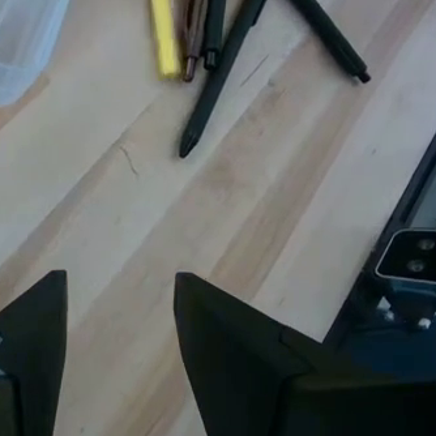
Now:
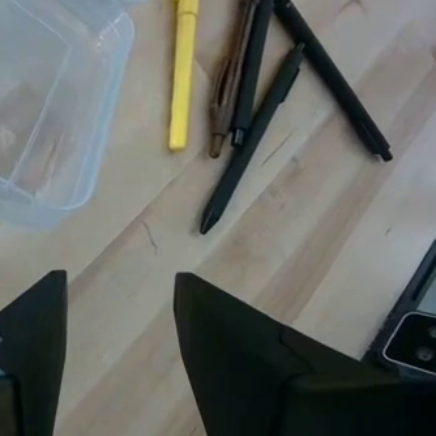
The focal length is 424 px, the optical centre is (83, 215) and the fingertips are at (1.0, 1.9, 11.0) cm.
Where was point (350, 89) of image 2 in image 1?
[322, 11]
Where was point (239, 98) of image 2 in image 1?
[208, 20]
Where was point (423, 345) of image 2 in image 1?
[414, 258]
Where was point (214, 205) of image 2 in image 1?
[192, 129]
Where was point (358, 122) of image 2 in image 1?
[333, 44]
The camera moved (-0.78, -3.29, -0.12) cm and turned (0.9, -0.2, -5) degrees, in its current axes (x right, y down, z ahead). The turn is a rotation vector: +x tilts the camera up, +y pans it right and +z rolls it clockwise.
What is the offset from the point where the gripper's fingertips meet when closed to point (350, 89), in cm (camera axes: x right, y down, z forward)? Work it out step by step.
Match in image 1: (322, 11)
Lens distortion: small
Without the rotation = (322, 11) rotated by (-0.9, 0.2, 5) degrees = (339, 40)
Disparity in y = 40 - 89 = -49 px
Pixels from centre = 40 - 215 = -175 px
Depth = (focal length · move down - pixels from centre · move ahead) / disparity = (424 · (-3.29) - (-175) · (-0.12)) / (-49) = (-1394.96 - 21) / (-49) = -1415.96 / (-49) = 28.9 cm
Right of the camera ≈ 18.5 cm
Down from the camera ≈ -8.7 cm
Offset = (right, down, depth) - fingertips = (18.5, -8.7, 28.9) - (1.0, 1.9, 11.0) = (17.5, -10.6, 17.9) cm
Between the fingers? no
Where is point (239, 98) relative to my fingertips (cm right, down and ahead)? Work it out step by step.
Match in image 1: (208, 20)
Lens distortion: small
Without the rotation = (208, 20) rotated by (-0.9, 0.2, 5) degrees = (225, 39)
Disparity in y = 39 - 98 = -59 px
Pixels from centre = 39 - 215 = -176 px
Depth = (focal length · move down - pixels from centre · move ahead) / disparity = (424 · (-3.29) - (-176) · (-0.12)) / (-59) = (-1394.96 - 21.12) / (-59) = -1416.08 / (-59) = 24.0 cm
Right of the camera = (x - centre x) · depth / focal length = (239 - 83) · 24.0 / 424 = 8.8 cm
Down from the camera = (y - centre y) · depth / focal length = (98 - 215) · 24.0 / 424 = -6.6 cm
Offset = (right, down, depth) - fingertips = (8.8, -6.6, 24.0) - (1.0, 1.9, 11.0) = (7.8, -8.5, 13.0) cm
Between the fingers? no
